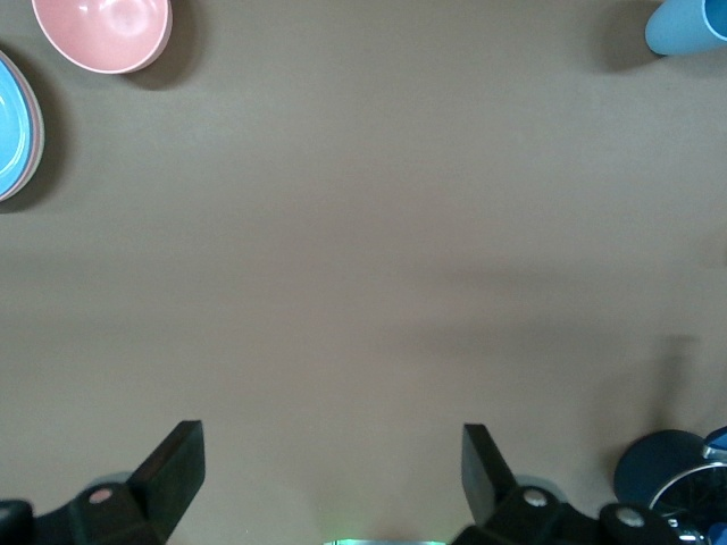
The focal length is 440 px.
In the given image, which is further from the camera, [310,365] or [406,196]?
[310,365]

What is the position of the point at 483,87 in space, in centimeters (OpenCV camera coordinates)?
(13.9, -22.2, 52.2)

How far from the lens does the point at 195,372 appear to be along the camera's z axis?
601 mm

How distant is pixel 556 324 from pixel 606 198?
0.18 meters

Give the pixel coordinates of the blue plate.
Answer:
(13, 125)

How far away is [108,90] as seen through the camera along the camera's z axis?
513mm

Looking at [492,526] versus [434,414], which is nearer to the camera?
[492,526]

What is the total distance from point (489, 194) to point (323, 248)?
0.720 ft

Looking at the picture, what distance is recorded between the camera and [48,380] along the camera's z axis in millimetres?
599

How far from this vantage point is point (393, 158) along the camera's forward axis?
21.14 inches

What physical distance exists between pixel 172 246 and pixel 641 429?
27.83 inches

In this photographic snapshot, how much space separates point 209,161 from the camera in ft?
1.75

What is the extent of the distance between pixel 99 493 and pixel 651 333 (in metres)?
0.68

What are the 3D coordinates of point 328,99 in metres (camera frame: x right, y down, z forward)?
(-0.045, -0.208, 0.520)

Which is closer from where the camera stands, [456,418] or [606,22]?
[606,22]

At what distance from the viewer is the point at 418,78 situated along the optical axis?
0.52 m

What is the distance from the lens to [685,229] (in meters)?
0.57

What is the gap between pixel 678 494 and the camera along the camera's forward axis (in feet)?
1.87
